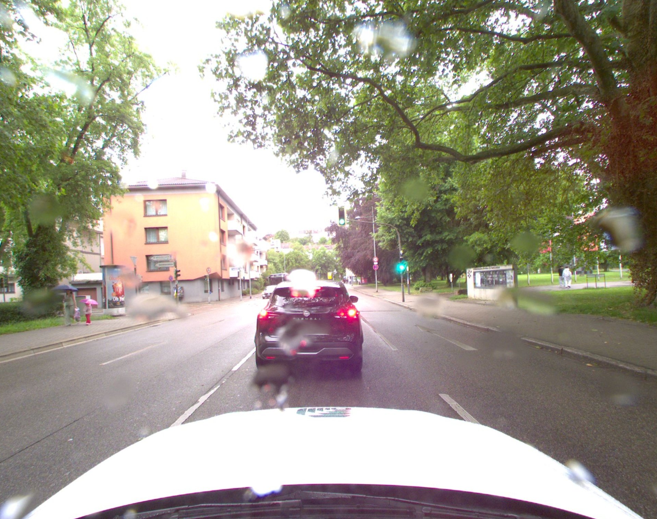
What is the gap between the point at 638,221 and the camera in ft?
30.4

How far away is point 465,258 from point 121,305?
27.9 m

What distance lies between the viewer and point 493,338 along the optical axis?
8.85 meters

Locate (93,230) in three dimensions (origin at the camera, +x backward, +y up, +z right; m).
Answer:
(-16.17, 1.41, -11.56)

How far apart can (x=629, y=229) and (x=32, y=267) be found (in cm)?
2434

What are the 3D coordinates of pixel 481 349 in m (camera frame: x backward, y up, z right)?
(-7.38, -1.97, 3.36)

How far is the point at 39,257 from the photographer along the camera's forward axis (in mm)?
16243

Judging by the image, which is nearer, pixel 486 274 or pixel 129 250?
pixel 486 274

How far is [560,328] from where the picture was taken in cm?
877

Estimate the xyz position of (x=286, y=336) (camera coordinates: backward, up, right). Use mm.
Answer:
(-5172, -1202, -671)

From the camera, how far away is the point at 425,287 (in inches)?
1172

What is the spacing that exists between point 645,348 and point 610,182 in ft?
15.0

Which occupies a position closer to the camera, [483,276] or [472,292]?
[483,276]

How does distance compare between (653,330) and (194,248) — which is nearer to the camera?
(653,330)

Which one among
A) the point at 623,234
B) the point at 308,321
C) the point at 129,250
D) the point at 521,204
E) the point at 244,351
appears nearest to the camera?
the point at 308,321

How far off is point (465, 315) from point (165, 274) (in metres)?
29.8

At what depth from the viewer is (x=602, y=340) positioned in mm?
7129

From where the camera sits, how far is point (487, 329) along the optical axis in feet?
33.0

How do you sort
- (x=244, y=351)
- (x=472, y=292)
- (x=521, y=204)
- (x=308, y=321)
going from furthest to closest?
1. (x=472, y=292)
2. (x=521, y=204)
3. (x=244, y=351)
4. (x=308, y=321)

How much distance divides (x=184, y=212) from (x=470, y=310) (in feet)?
95.7

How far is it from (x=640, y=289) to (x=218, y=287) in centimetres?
3288

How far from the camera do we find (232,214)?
4395cm

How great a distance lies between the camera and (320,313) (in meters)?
5.25
